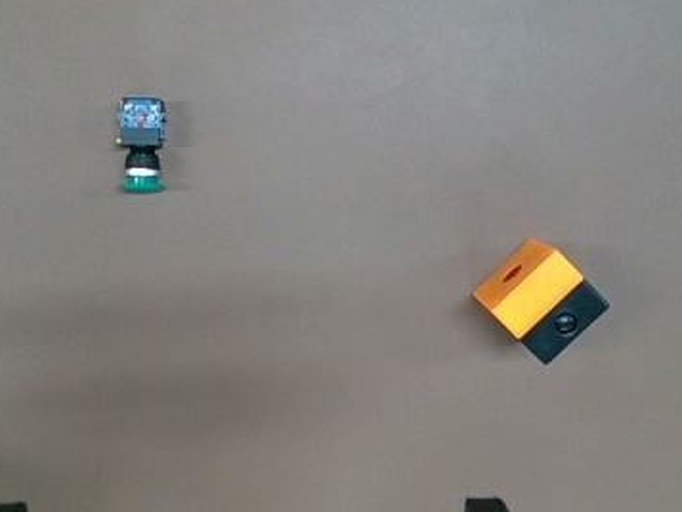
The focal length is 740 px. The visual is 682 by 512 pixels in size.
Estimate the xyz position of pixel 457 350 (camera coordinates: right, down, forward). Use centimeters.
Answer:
(10.4, 8.5, 67.8)

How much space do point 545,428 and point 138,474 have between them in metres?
0.379

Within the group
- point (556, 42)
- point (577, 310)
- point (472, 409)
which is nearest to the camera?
point (577, 310)

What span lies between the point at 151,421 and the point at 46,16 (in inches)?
14.70

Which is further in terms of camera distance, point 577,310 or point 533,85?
point 533,85

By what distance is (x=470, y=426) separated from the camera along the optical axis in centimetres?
68.9

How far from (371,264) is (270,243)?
0.092 metres

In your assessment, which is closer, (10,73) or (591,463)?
(10,73)

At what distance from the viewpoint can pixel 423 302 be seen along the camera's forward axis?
26.38 inches

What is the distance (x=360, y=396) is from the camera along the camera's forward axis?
68.1cm

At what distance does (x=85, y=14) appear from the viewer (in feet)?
2.040

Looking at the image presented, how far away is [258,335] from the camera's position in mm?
669

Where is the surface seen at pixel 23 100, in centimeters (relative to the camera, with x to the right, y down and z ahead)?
(-27.9, -13.7, 63.0)

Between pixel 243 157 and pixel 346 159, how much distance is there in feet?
0.297

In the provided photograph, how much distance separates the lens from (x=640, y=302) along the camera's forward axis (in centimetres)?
67.7

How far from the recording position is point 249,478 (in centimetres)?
68.8

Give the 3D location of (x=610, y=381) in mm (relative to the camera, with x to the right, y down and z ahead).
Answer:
(244, 114, 687)

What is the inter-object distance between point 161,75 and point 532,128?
1.068 ft

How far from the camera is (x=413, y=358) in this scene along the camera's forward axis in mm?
677

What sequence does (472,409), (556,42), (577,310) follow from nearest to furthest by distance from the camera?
1. (577,310)
2. (556,42)
3. (472,409)

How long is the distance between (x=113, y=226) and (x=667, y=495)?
56.7 centimetres

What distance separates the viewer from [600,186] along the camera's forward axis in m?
0.660
